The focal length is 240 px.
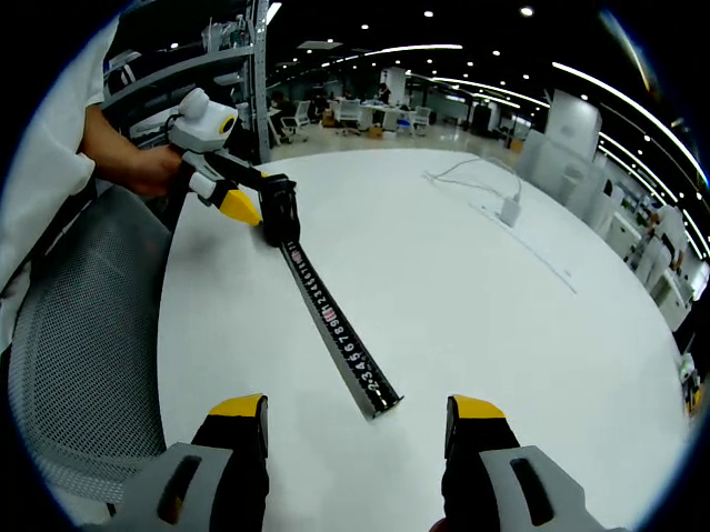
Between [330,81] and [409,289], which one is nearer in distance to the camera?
[409,289]

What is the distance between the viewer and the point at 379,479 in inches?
4.54

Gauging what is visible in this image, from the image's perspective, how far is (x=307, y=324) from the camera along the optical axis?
21.2 cm

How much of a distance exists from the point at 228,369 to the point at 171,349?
7.7cm

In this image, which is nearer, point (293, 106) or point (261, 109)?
point (261, 109)

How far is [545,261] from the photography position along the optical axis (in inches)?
11.96

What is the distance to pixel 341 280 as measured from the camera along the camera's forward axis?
254 millimetres

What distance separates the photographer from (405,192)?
42.5cm

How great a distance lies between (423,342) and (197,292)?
25.5 centimetres

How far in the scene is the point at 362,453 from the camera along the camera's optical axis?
0.429ft

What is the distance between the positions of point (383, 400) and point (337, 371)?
4.6 cm

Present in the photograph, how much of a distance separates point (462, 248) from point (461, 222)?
72 millimetres

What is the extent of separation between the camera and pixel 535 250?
322mm

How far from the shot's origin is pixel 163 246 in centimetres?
32.1

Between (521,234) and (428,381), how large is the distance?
0.34 metres

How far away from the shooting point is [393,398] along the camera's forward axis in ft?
0.52

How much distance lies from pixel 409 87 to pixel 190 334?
6.34 meters

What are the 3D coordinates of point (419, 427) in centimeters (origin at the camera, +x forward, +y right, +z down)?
(14.6, 5.0, 12.3)

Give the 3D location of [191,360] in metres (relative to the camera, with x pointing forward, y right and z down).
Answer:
(0.172, -0.157, 0.087)

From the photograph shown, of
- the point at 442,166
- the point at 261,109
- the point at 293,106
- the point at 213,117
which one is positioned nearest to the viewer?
the point at 213,117

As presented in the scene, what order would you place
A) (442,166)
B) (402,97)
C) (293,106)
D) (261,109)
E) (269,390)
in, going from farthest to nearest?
(402,97), (293,106), (261,109), (442,166), (269,390)

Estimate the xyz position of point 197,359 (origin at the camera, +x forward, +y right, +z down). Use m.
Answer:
(0.174, -0.151, 0.086)
